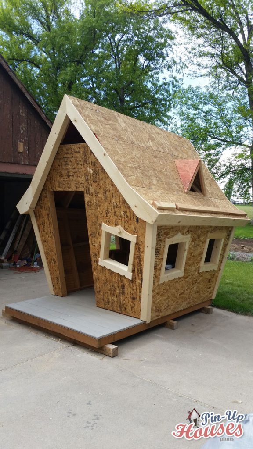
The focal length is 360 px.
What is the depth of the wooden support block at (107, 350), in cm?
460.9
